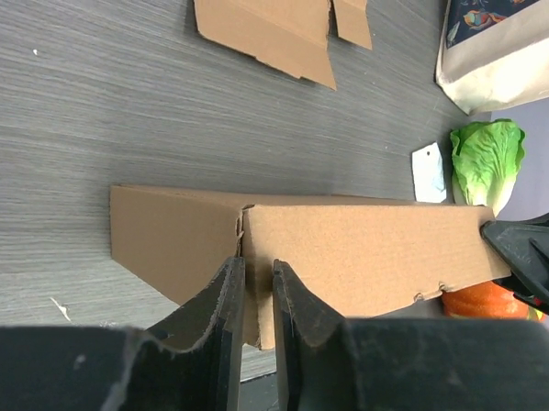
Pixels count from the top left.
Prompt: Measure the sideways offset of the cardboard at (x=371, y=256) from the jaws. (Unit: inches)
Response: That's 2.4 in right.

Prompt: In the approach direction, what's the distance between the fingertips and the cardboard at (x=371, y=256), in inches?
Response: That'd be 1.1 in.

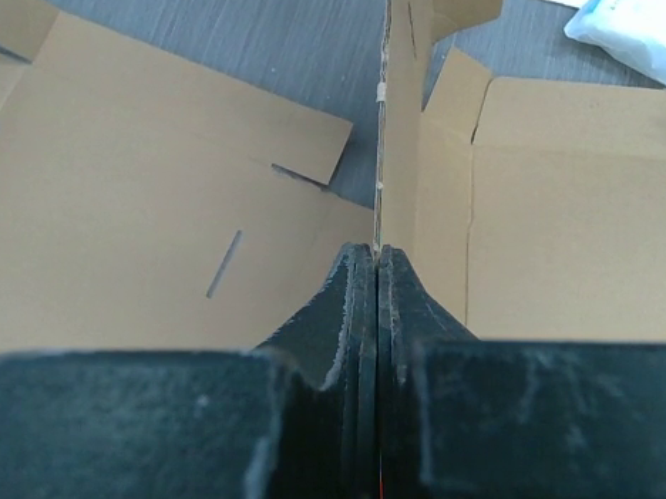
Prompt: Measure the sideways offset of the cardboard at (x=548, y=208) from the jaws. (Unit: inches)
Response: That's 5.4 in right.

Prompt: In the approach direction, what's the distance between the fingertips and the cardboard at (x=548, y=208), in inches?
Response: That'd be 7.7 in.

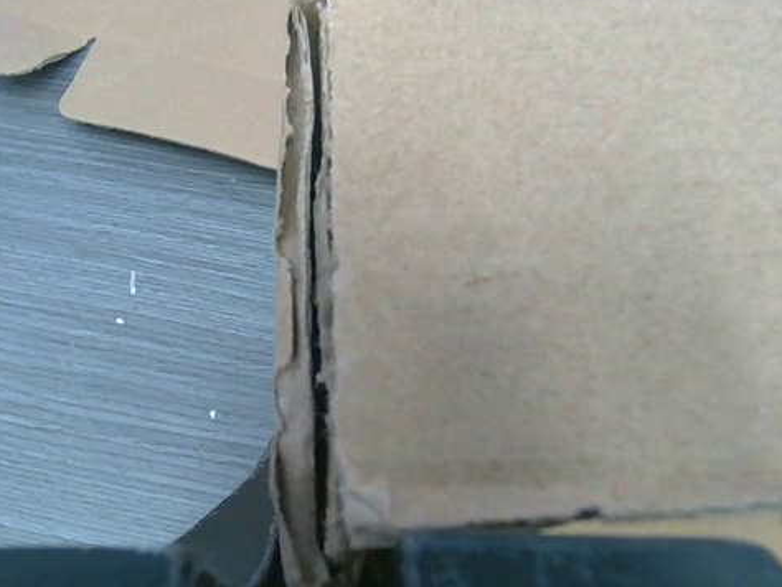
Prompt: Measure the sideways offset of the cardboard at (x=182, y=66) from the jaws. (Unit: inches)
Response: That's 2.7 in left.

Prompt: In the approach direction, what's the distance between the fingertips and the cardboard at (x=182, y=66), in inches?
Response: That'd be 8.7 in.

